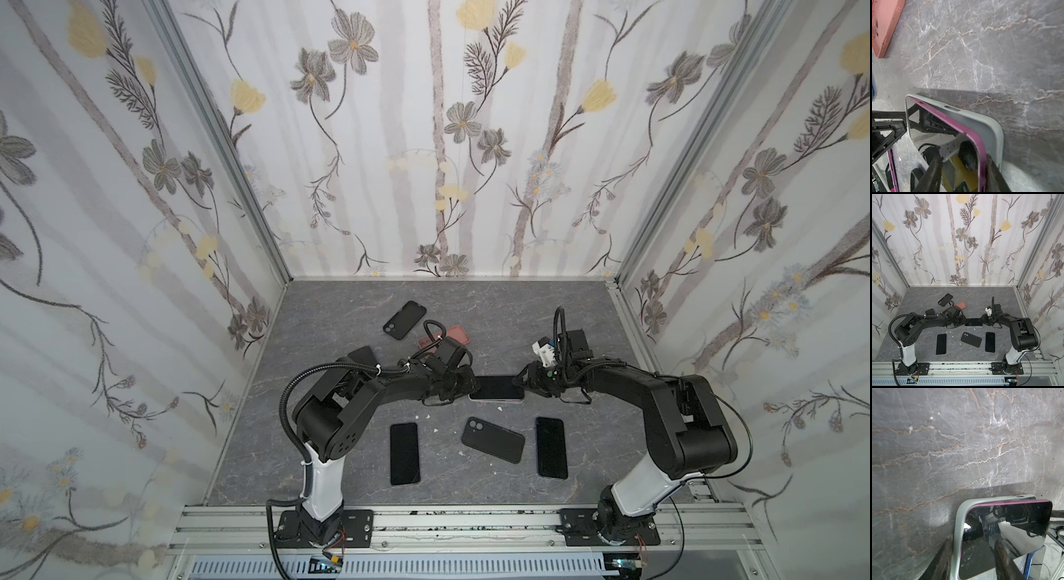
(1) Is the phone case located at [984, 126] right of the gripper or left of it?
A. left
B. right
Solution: B
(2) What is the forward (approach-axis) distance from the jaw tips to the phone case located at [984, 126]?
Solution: 0.7 inches
